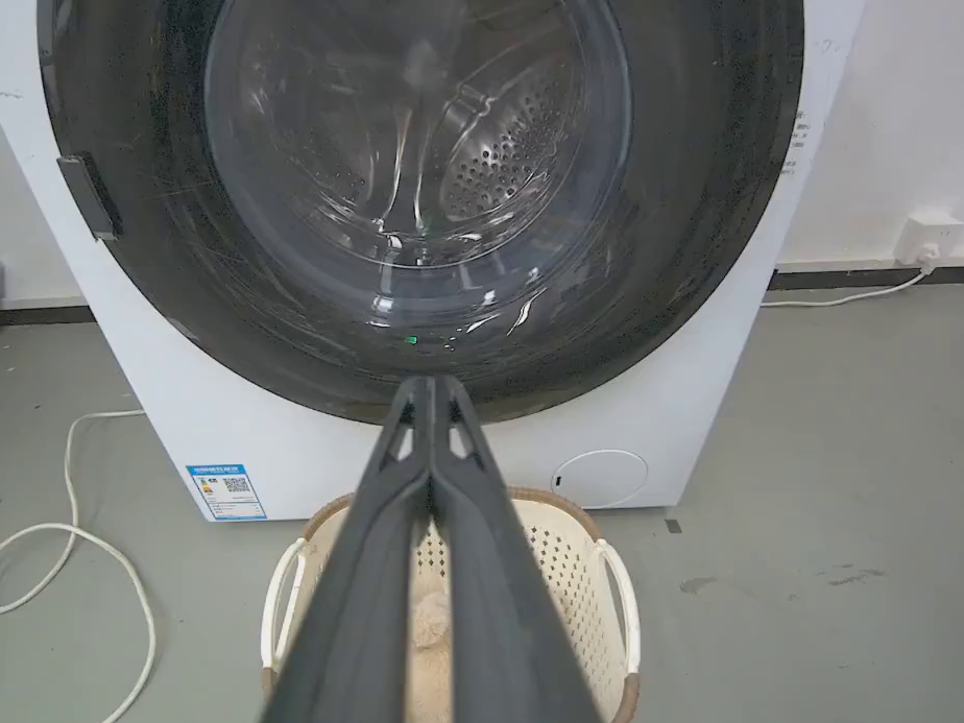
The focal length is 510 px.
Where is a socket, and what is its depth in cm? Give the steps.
Location: (934, 227)
Edge pixels: (918, 263), (940, 212)
Apparent span = √((940 − 918)² + (263 − 212)²) = 56 px
Real span ≈ 10.3 cm
Distance from the camera = focal length × real span / apparent span = 510 × 10.3 / 56 = 93.8 cm
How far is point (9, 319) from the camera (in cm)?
112.9
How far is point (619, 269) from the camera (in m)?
0.394
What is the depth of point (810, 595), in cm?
57.3
